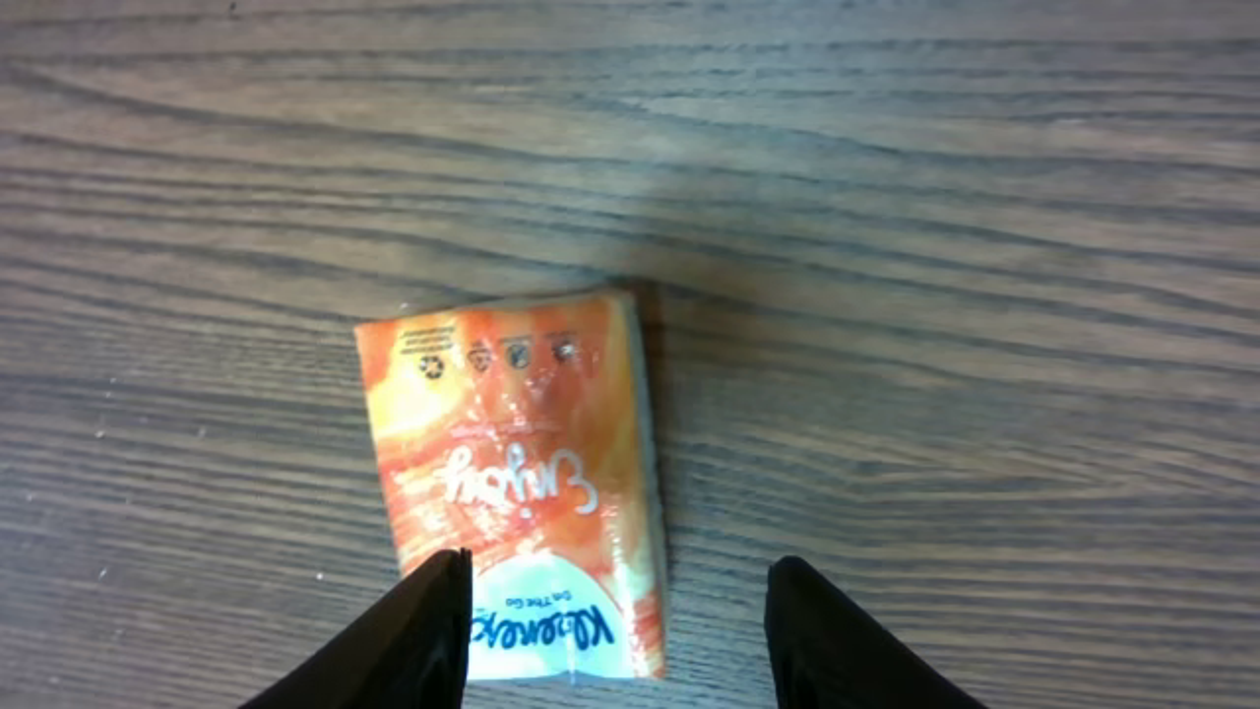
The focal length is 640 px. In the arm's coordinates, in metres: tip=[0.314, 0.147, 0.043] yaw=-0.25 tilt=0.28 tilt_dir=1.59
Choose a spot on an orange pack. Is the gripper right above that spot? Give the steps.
Orange pack: pixel (504, 385)
Where the gripper would land: (633, 522)
Gap right in the picture ≈ -0.023 m
Gap up in the picture ≈ 0.026 m
Picture right, in the arm's axes = (cos(yaw), sin(yaw)) = (cos(-0.25), sin(-0.25)) = (0.969, -0.247)
Picture up, in the arm's axes = (-sin(yaw), cos(yaw)) = (0.247, 0.969)
Move = gap right * picture right + gap up * picture up = -0.023 * (0.969, -0.247) + 0.026 * (0.247, 0.969) = (-0.016, 0.031) m
New position = tip + move = (0.314, 0.147) + (-0.016, 0.031) = (0.298, 0.178) m
Distance to move = sqrt((-0.016)^2 + 0.031^2) = 0.035 m
Lined up (within 0.02 m)? 0.035 >= 0.02, so no
